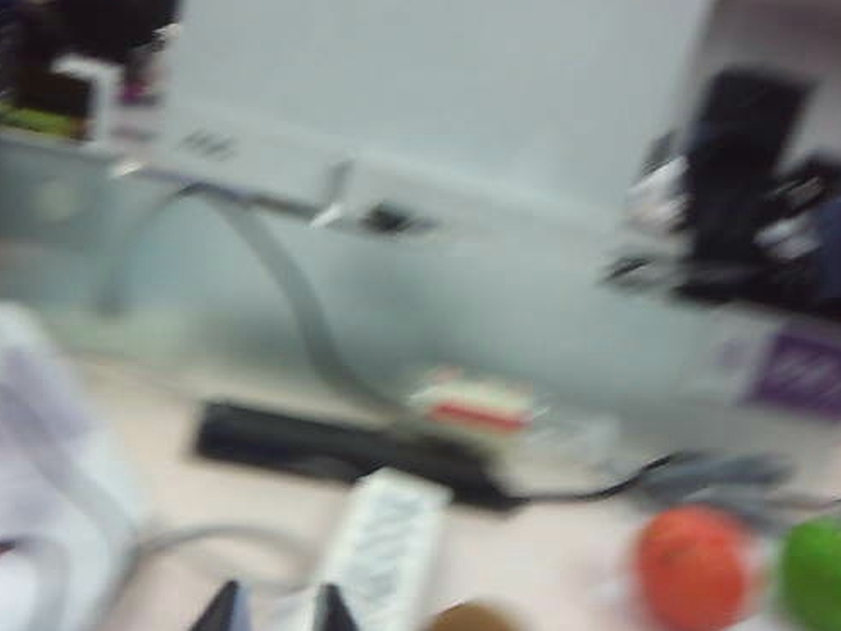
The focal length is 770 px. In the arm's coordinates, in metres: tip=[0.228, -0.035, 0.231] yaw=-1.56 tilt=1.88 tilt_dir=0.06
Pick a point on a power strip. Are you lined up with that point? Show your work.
Power strip: at (385, 538)
Where the gripper would land if lowered straight down: below the picture
Offset right in the picture ≈ 0.060 m
Offset up in the picture ≈ 0.342 m
Picture right, in the arm's axes = (cos(yaw), sin(yaw)) = (cos(-1.56), sin(-1.56)) = (0.011, -1.000)
Picture up, in the arm's axes = (-sin(yaw), cos(yaw)) = (1.000, 0.011)
Move = offset right × picture right + offset up × picture up = 0.060 × (0.011, -1.000) + 0.342 × (1.000, 0.011) = (0.343, -0.056) m
Target = tip + move = (0.228, -0.035) + (0.343, -0.056) = (0.571, -0.091) m
Distance to move = √(0.343² + (-0.056)²) = 0.348 m
Lined up (within 0.02 m)? 0.348 ≥ 0.02, so no
